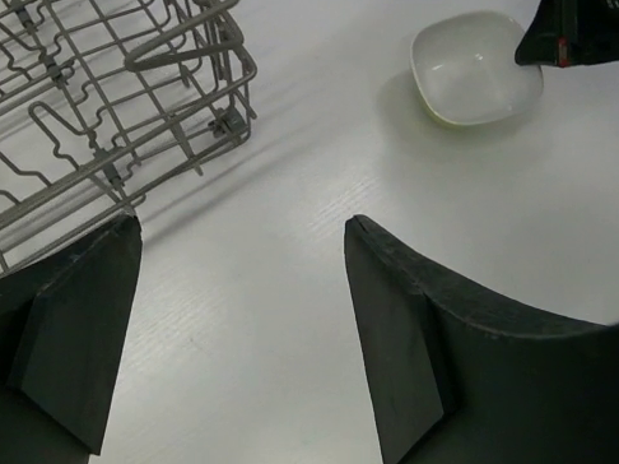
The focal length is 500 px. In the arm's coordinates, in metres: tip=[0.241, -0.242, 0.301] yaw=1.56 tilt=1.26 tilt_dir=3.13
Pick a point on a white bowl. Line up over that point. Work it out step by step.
White bowl: at (471, 84)
Going straight down, the gripper lands at: (256, 313)
Gap right in the picture: about 0.204 m
Gap up in the picture: about 0.203 m
Picture right, in the arm's axes = (cos(yaw), sin(yaw)) = (cos(1.56), sin(1.56)) = (0.011, 1.000)
Picture up, in the arm's axes = (-sin(yaw), cos(yaw)) = (-1.000, 0.011)
Move = gap right * picture right + gap up * picture up = 0.204 * (0.011, 1.000) + 0.203 * (-1.000, 0.011) = (-0.201, 0.206) m
Goal = tip + move = (0.241, -0.242) + (-0.201, 0.206) = (0.040, -0.036) m
Length of the move = sqrt((-0.201)^2 + 0.206^2) = 0.288 m
Lined up already (within 0.02 m)? 0.288 >= 0.02, so no
